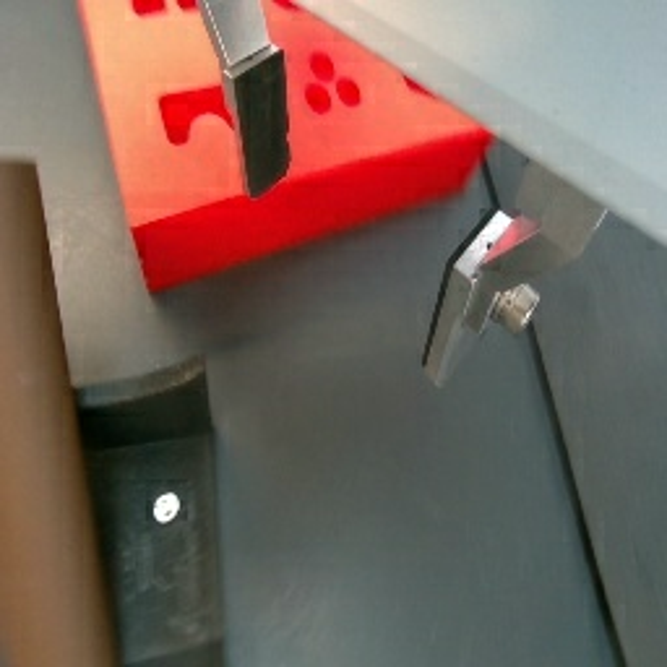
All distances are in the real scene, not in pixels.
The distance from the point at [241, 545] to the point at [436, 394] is five inches.
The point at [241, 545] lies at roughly eight inches from the camera.
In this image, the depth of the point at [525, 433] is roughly ten inches.
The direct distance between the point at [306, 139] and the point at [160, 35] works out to four inches.
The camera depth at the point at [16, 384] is five inches.
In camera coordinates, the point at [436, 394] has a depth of ten inches.
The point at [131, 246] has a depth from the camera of nine inches.
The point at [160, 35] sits nine inches from the camera.
